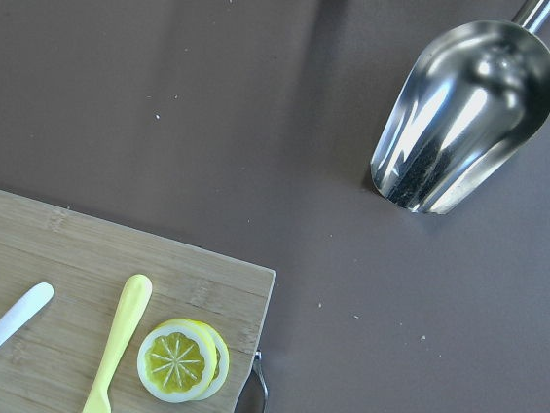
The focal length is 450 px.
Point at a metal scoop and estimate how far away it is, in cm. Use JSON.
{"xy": [473, 100], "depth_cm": 33.1}
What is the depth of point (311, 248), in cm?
36.1
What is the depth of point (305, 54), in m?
0.38
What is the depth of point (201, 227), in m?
0.37
